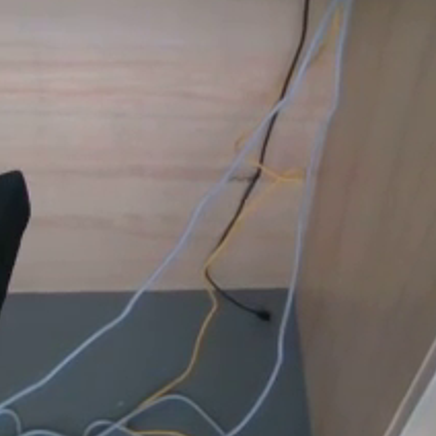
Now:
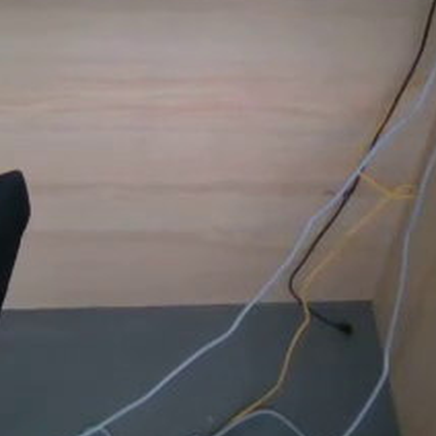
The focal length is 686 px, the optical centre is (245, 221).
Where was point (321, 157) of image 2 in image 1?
[220, 141]
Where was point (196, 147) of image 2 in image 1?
[93, 130]
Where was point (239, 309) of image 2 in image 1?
[159, 295]
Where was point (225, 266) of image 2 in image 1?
[140, 251]
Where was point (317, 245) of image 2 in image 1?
[230, 231]
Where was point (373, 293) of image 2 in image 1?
[293, 280]
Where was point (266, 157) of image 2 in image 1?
[165, 141]
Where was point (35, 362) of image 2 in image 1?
out of view
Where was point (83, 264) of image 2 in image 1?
out of view
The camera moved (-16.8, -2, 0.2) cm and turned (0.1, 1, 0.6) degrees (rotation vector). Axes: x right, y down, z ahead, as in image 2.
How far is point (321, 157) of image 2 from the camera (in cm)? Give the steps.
Same point in image 1: (220, 141)
Lens distortion: small
Without the rotation = (220, 141) rotated by (-0.1, -1, -0.6) degrees = (207, 142)
Shift in x = 207 - 321 = -114 px
Pixels from centre = 207 - 245 = -38 px
Depth = (focal length * move right - pixels from centre * move ahead) / shift = (686 * (-16.8) - (-38) * 0.2) / (-114) = (-11524.8 - (-7.6)) / (-114) = -11517.2 / (-114) = 101.0 cm
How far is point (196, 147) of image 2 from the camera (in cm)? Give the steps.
Same point in image 1: (93, 130)
Lens distortion: small
Without the rotation = (93, 130) rotated by (-0.1, -1, -0.6) degrees = (79, 133)
Shift in x = 79 - 196 = -117 px
Pixels from centre = 79 - 245 = -166 px
Depth = (focal length * move right - pixels from centre * move ahead) / shift = (686 * (-16.8) - (-166) * 0.2) / (-117) = (-11524.8 - (-33.2)) / (-117) = -11491.6 / (-117) = 98.2 cm
